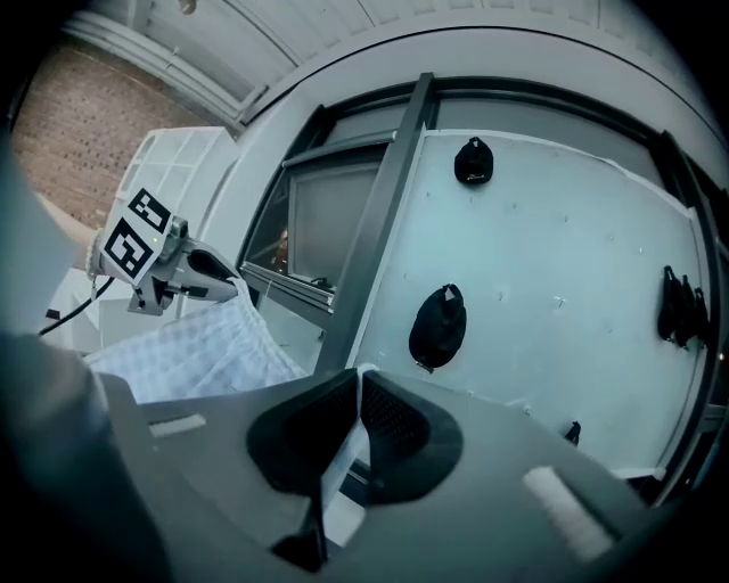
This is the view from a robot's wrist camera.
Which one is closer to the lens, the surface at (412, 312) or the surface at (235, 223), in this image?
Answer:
the surface at (412, 312)
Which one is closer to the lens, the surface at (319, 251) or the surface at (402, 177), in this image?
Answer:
the surface at (402, 177)
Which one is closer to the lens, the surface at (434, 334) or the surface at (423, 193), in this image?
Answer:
the surface at (434, 334)
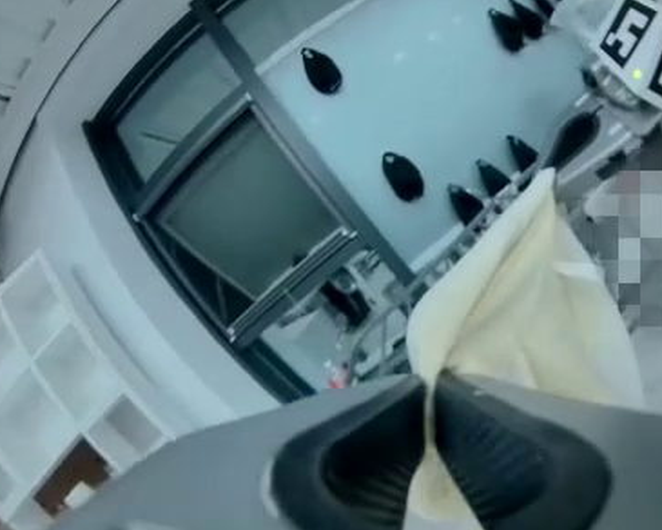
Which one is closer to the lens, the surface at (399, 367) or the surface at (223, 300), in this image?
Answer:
the surface at (399, 367)
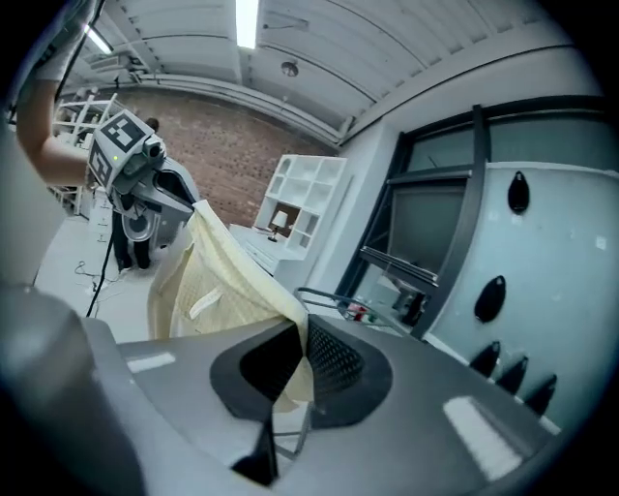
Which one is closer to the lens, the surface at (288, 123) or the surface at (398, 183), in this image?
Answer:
the surface at (398, 183)
